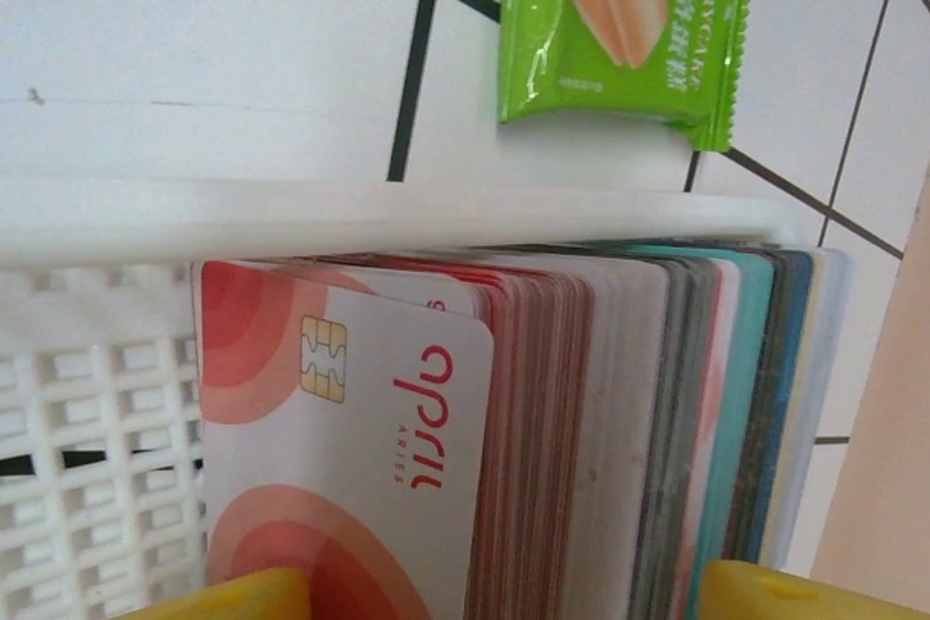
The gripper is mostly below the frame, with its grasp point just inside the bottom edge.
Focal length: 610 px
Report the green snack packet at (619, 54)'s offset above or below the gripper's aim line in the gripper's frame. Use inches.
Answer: Shift 3.0 inches up.
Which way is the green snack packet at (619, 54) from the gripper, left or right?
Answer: That's right.
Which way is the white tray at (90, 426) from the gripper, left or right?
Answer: That's left.
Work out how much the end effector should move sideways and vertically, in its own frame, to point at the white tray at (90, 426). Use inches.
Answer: It's 2.5 inches left and 0.9 inches up.
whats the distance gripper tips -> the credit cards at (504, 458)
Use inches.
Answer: Close to 1.0 inches.
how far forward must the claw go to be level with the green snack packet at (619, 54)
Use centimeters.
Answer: 8.4 centimeters along the approach axis.
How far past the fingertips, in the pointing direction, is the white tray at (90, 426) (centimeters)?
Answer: That'd be 1.2 centimeters.
